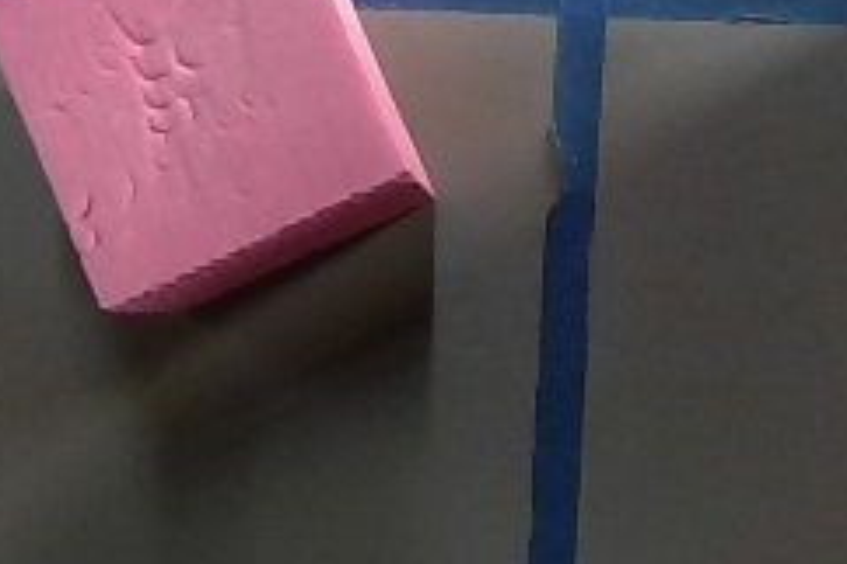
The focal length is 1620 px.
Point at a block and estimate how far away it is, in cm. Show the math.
Location: (187, 61)
Edge pixels: (42, 164), (357, 28)
Span in pixels = √((357 − 42)² + (164 − 28)²) = 343 px
True span ≈ 6.1 cm
Distance from the camera = focal length × true span ÷ span in pixels = 1620 × 6.1 ÷ 343 = 28.8 cm
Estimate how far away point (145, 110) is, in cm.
28.6
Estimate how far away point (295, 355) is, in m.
0.341
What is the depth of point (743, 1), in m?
0.335
